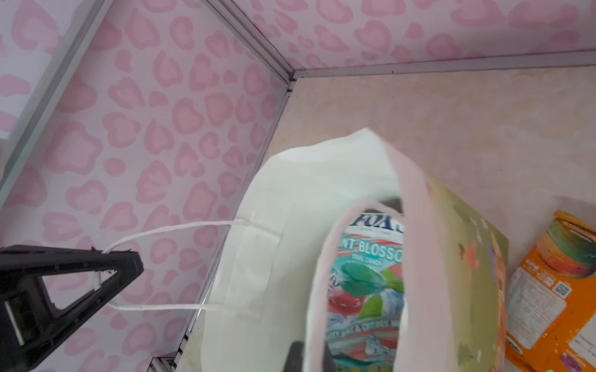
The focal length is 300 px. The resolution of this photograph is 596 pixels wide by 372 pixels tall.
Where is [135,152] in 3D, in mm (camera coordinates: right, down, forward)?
(-321, -63, 613)

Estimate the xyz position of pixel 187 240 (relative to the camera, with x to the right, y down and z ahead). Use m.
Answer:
(-0.261, 0.121, 0.725)

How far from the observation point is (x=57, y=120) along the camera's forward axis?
0.521 m

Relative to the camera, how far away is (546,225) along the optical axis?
13.95 inches

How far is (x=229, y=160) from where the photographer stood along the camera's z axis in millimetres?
761

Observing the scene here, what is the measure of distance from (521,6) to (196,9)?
22.62 inches

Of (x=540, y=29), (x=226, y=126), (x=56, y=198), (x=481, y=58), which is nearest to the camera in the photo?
(x=540, y=29)

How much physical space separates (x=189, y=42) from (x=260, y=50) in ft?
0.548

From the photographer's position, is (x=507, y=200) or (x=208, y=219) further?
(x=208, y=219)

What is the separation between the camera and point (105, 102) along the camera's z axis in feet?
1.844

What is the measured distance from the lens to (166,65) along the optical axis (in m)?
0.621

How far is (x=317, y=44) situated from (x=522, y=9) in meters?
0.374

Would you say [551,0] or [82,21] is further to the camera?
[82,21]

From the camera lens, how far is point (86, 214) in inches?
22.71

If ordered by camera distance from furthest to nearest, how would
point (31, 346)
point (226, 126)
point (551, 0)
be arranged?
point (226, 126)
point (551, 0)
point (31, 346)

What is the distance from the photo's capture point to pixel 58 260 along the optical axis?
19.7 cm

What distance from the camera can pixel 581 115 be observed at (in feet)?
1.214

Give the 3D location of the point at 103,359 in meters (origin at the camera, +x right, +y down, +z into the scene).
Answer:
(-0.405, 0.338, 0.643)

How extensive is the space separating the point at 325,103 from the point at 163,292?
545mm

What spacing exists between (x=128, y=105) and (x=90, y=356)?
478 millimetres

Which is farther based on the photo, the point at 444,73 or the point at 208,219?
the point at 208,219

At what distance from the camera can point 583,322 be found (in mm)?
282

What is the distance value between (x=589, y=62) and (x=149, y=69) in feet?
2.325
